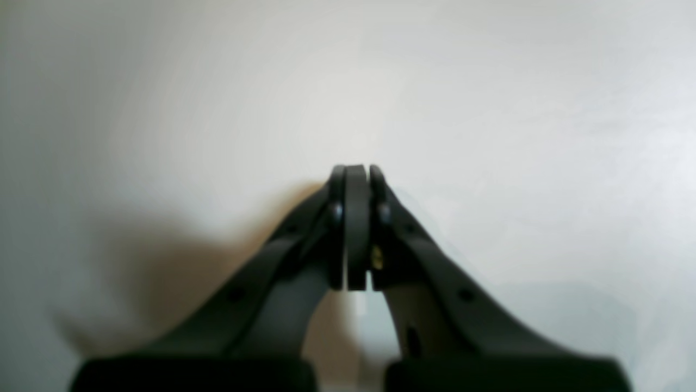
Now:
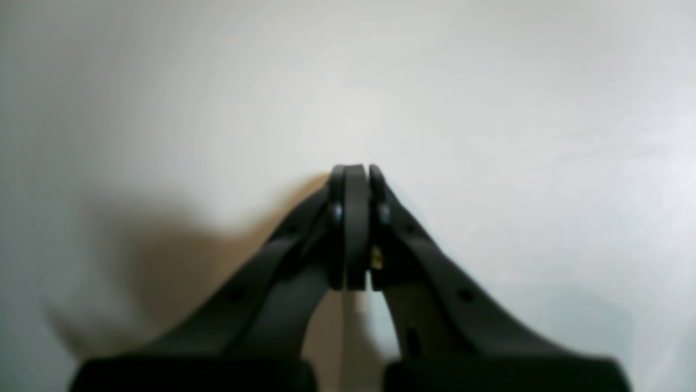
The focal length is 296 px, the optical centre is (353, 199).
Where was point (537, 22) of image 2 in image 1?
[505, 34]
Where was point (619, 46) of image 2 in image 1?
[579, 53]
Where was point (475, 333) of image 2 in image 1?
on the gripper
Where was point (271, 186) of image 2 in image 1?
[266, 191]
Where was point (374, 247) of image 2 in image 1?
on the gripper
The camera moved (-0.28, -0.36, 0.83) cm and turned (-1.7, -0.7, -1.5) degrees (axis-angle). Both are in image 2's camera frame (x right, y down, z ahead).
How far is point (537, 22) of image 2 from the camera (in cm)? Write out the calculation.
Match in image 1: (505, 34)
Lens distortion: small
Corrected for the turn = (505, 34) rotated by (1.7, 0.7, 1.5) degrees = (517, 25)
Disparity in x = 517 − 537 = -20 px
Pixels from centre = 517 − 353 = 164 px
Depth = (focal length × move right − pixels from centre × move ahead) ÷ disparity = (296 × (-0.28) − 164 × 0.83) ÷ (-20) = (-82.88 − 136.12) ÷ (-20) = -219 ÷ (-20) = 10.9 cm
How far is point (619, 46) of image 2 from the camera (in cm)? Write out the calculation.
Match in image 1: (579, 53)
Lens distortion: small
Corrected for the turn = (579, 53) rotated by (1.7, 0.7, 1.5) degrees = (592, 47)
Disparity in x = 592 − 619 = -27 px
Pixels from centre = 592 − 353 = 239 px
Depth = (focal length × move right − pixels from centre × move ahead) ÷ disparity = (296 × (-0.28) − 239 × 0.83) ÷ (-27) = (-82.88 − 198.37) ÷ (-27) = -281.25 ÷ (-27) = 10.4 cm
